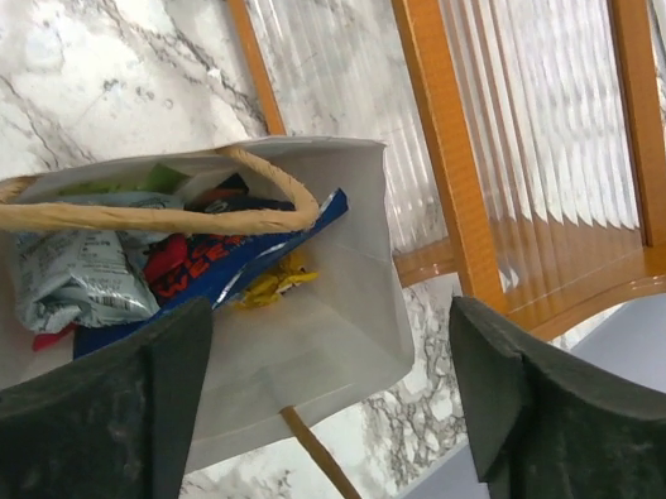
Input: Please report the distance between the lens and the surface at (617, 492). I need it in cm. Say it as you would aloud.
Output: Six centimetres
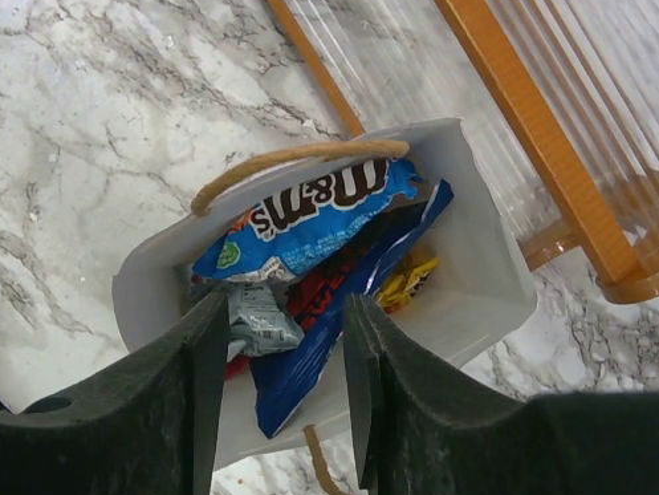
Input: Please report the distance between the lens and the surface at (208, 446). I need it in cm. Say it as you would aloud.
Output: Eleven centimetres
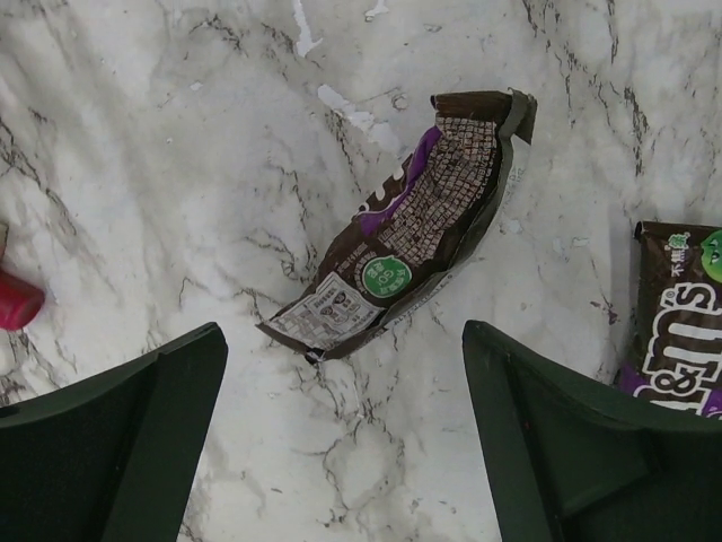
Input: Please report the distance between the lens and the surface at (525, 410). I need it in cm. Say it as you would aloud.
Output: Ten centimetres
